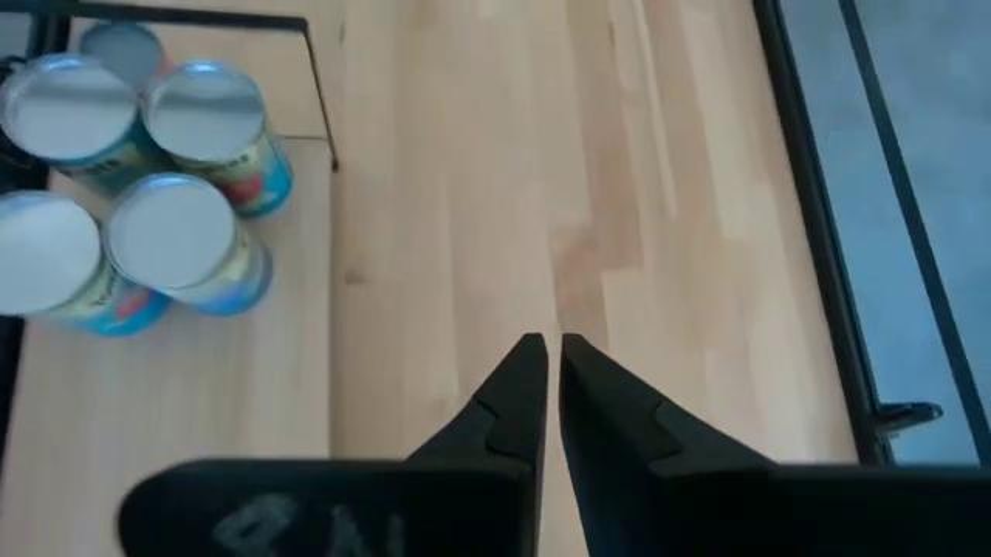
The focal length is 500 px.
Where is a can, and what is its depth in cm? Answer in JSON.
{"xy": [205, 102], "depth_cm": 30.5}
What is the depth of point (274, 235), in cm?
38.5
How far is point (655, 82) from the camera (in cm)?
54.9
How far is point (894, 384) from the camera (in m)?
1.481
